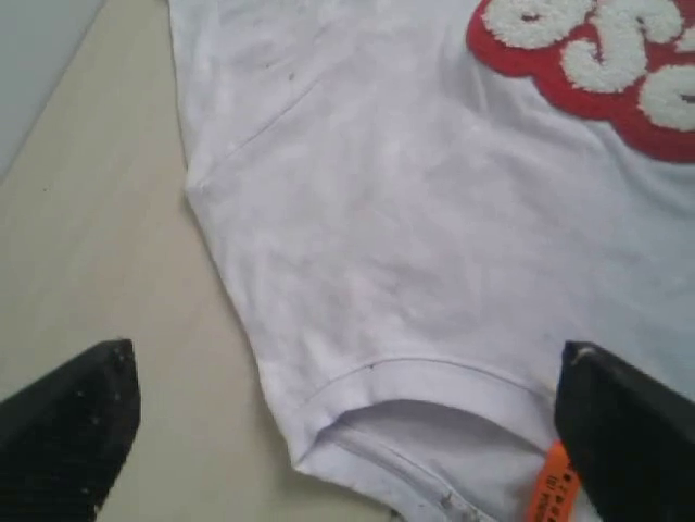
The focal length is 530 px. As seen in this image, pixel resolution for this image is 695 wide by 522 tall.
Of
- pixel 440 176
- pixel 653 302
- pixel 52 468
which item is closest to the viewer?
pixel 52 468

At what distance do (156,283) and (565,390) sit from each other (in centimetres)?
25.9

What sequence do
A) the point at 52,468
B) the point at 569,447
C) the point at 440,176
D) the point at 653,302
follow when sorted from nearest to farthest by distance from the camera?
the point at 52,468
the point at 569,447
the point at 653,302
the point at 440,176

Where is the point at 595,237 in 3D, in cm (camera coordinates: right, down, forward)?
(10.0, 0.0, 21.6)

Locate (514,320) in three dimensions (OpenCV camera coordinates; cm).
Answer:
(7.1, 3.5, 22.4)

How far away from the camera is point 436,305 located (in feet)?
0.79

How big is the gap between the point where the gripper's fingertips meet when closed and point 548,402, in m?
0.12

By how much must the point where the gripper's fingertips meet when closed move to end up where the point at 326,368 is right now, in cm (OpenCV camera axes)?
(-1.1, 3.0, 13.4)

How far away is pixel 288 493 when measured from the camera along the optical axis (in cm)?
26.1

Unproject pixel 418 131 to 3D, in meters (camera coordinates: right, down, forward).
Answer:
(0.035, -0.051, 0.257)

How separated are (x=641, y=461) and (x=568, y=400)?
0.080 ft

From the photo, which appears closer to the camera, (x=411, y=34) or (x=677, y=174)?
(x=677, y=174)

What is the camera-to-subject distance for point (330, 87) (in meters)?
0.28

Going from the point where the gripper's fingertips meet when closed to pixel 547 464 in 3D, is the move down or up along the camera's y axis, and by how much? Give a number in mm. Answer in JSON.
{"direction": "down", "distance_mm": 50}

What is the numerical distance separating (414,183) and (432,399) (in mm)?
98

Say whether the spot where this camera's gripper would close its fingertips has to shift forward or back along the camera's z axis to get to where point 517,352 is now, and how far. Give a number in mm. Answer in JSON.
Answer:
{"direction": "forward", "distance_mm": 101}

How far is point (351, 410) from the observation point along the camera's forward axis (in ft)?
0.81

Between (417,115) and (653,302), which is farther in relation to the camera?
(417,115)

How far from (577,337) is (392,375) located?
7.7 cm

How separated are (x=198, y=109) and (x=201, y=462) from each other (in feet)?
0.66

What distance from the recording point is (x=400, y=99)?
26.5cm

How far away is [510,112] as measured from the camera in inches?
9.37

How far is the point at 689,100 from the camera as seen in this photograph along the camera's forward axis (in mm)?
207

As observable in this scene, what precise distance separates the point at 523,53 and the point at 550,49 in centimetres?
1.1

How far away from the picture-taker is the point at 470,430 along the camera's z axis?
8.78 inches

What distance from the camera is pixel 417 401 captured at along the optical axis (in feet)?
0.77

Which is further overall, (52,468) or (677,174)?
(677,174)
